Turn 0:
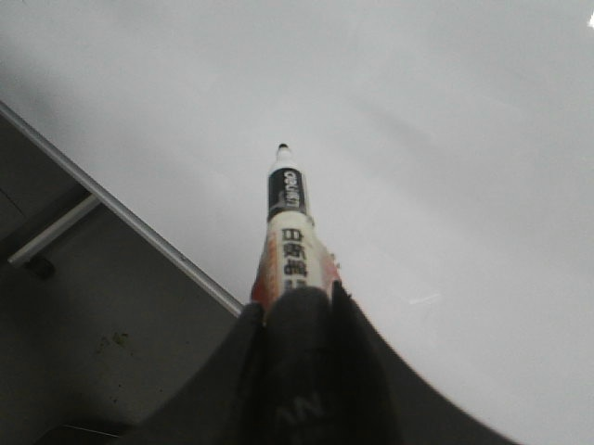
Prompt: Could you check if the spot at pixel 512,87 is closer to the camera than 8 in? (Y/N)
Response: N.

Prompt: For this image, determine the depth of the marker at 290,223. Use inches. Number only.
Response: 6

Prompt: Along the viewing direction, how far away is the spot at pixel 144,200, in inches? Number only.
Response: 19

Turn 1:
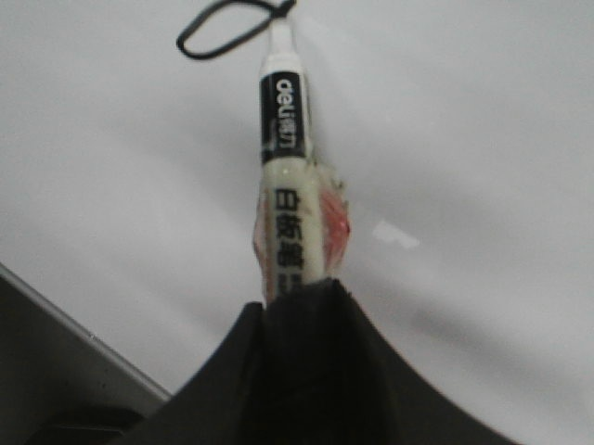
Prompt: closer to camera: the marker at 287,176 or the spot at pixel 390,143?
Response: marker at 287,176

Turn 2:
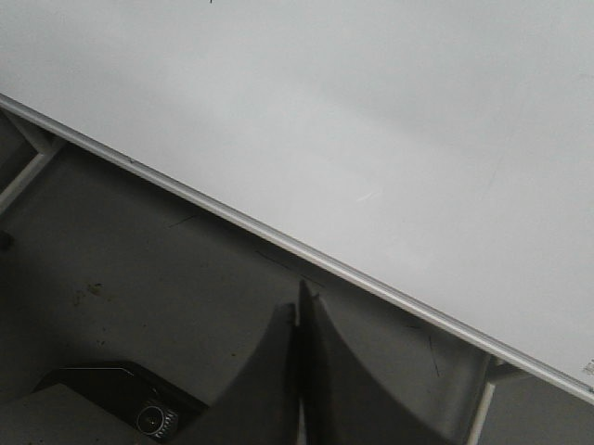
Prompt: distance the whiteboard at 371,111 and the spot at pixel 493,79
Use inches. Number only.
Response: 4

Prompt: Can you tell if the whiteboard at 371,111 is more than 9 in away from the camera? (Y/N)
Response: Y.

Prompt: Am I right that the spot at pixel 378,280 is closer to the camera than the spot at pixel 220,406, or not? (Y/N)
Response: N.

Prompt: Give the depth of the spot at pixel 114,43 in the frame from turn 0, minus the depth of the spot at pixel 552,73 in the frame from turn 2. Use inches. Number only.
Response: 5

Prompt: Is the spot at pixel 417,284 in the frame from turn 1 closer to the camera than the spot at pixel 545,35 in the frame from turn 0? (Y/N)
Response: Y.

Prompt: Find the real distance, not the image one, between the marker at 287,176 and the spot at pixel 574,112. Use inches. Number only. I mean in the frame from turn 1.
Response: 4

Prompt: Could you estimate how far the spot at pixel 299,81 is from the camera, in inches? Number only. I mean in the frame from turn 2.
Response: 16

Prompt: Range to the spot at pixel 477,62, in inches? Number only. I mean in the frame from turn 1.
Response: 6

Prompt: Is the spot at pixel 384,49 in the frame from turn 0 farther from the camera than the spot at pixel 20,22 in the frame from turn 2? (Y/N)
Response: N.

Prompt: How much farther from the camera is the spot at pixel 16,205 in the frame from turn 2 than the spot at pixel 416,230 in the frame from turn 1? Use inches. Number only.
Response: 43

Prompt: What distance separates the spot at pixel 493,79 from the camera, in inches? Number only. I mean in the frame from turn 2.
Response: 13

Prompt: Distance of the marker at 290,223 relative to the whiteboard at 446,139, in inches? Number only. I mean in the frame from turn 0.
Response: 7

